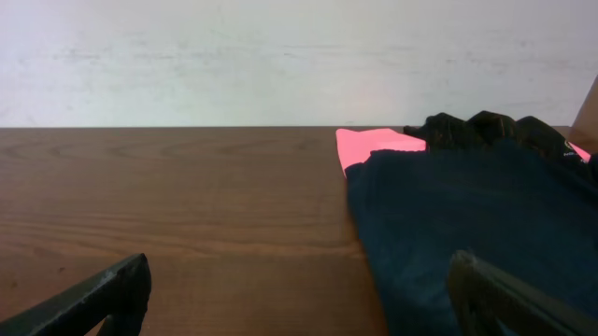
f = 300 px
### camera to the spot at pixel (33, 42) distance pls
It's roughly 0.542 m from the lens.

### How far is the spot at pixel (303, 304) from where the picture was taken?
It's 0.272 m away.

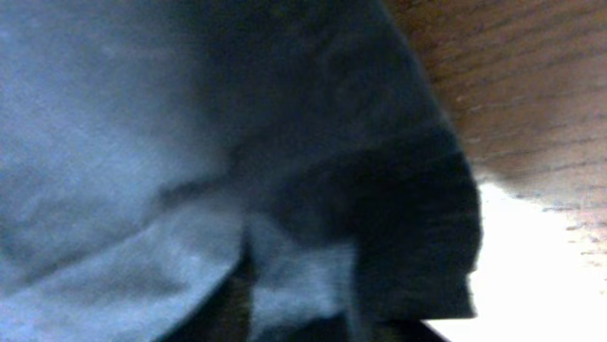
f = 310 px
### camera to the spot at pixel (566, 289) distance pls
It's roughly 0.080 m from the lens.

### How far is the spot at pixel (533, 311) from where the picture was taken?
It's 0.086 m away.

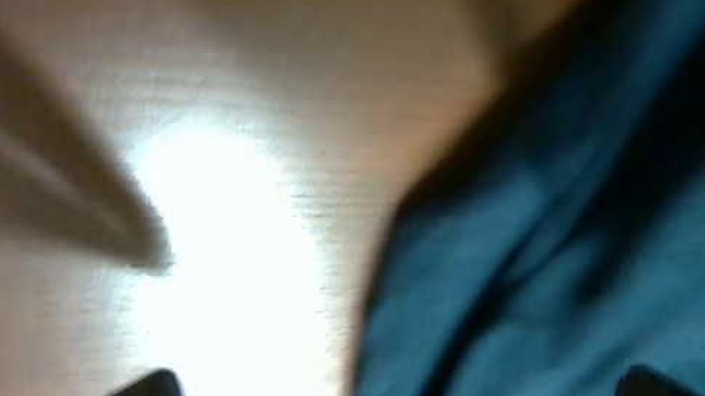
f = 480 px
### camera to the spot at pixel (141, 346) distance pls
It's roughly 0.120 m from the lens.

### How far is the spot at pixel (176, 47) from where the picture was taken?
It's 0.090 m away.

